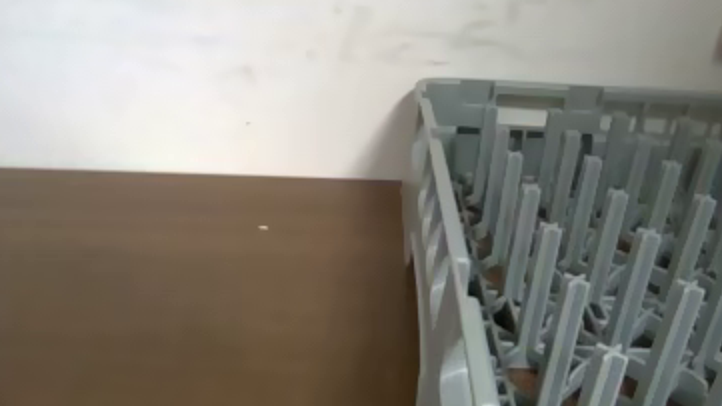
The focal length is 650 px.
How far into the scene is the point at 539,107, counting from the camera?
57.9 cm
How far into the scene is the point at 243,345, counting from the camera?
39.1 cm
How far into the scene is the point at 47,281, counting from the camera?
44.6 cm
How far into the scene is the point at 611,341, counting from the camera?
37.5 cm
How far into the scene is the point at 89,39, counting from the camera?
57.1 cm
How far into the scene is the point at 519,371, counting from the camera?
36.5 cm
